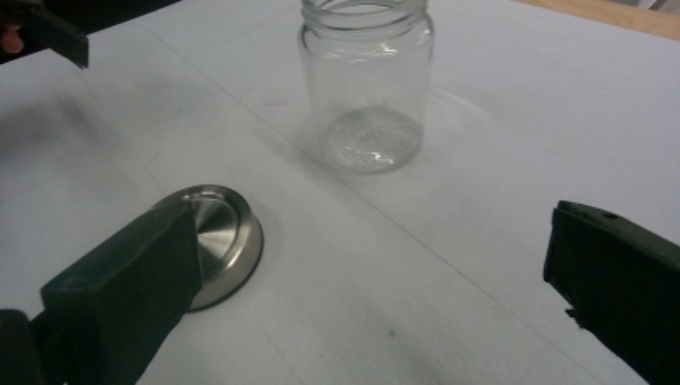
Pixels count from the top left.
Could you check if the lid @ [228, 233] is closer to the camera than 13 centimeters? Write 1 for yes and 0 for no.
0
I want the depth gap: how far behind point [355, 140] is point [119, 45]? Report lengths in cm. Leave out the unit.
17.8
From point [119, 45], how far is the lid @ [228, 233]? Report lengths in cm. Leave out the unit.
34.7
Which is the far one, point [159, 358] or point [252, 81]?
point [252, 81]
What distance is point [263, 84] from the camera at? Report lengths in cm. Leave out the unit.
31.8
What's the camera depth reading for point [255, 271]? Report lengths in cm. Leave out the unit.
19.3
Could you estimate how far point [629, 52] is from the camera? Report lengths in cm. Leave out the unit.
29.7
